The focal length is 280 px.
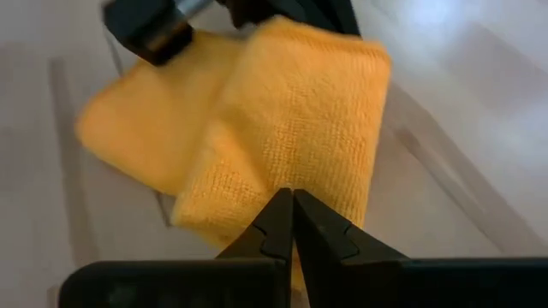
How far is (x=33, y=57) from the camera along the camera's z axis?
0.642 feet

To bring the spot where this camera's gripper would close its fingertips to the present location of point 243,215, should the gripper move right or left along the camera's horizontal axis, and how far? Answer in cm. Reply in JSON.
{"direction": "left", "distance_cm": 2.1}

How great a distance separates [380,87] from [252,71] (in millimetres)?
54

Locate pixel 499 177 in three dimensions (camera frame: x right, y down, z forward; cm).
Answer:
(10.7, 1.2, 13.0)

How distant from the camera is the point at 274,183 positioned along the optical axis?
4.12 inches

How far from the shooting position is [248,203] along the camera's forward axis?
0.334 ft

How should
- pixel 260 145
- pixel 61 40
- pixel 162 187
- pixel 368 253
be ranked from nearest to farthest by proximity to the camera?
pixel 368 253 < pixel 260 145 < pixel 162 187 < pixel 61 40

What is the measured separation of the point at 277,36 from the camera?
12.3cm

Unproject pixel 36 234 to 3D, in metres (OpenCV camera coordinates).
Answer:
(-0.117, 0.040, 0.136)

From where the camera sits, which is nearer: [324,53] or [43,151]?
[324,53]

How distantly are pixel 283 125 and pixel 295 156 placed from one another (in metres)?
0.01

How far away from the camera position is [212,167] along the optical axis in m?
0.10

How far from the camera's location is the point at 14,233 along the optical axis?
13.8cm

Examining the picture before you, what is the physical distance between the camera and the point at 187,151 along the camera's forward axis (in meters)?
0.14

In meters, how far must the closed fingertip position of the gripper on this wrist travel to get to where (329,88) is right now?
0.05

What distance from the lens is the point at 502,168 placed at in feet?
0.43

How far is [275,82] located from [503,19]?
16.5 cm

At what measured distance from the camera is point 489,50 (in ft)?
0.54

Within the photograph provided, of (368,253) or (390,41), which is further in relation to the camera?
(390,41)

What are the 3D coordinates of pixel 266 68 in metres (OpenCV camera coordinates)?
(-0.003, -0.036, 0.117)

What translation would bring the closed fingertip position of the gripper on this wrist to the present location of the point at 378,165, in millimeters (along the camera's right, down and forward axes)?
(41, -12, 28)

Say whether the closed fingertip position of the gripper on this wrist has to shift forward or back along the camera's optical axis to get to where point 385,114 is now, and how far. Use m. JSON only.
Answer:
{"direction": "forward", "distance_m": 0.041}

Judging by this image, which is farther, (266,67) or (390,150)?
(390,150)

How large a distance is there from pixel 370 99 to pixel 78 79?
18.4cm

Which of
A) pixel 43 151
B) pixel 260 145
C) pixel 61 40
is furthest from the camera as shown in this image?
pixel 61 40

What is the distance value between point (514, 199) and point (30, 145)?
0.26m

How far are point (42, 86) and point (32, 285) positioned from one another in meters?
0.13
